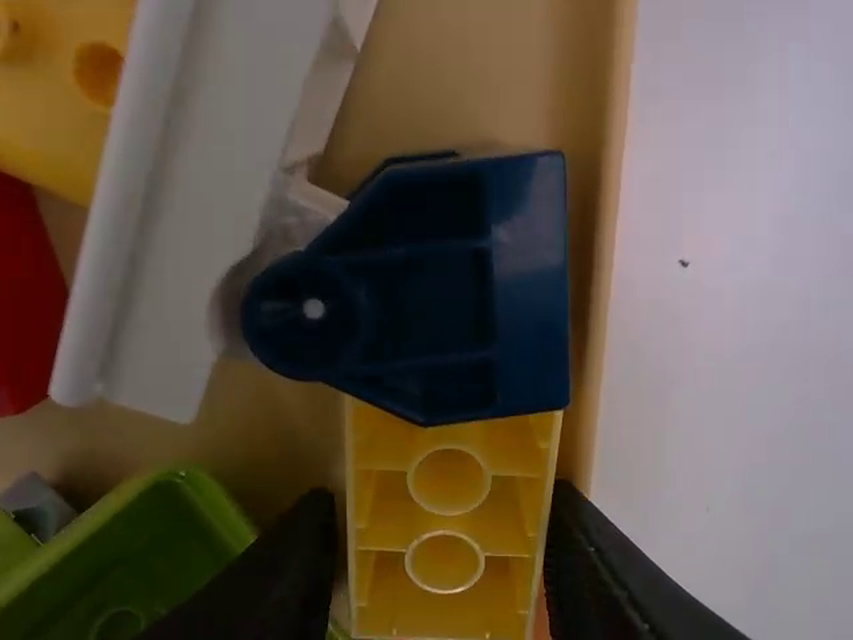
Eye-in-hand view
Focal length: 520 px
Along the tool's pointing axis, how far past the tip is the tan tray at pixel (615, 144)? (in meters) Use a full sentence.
Depth-wise, along the approach, the tan tray at pixel (615, 144) lies in front of the fingers by 0.021 meters.
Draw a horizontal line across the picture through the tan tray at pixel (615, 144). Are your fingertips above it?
No.
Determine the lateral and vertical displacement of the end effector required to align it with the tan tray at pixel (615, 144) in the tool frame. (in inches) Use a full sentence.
It's 1.1 inches right and 2.4 inches up in the gripper's frame.
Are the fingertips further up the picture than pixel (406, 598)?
Yes.
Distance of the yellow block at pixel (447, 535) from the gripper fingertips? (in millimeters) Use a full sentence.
The yellow block at pixel (447, 535) sits 11 millimeters from the gripper's fingertips.
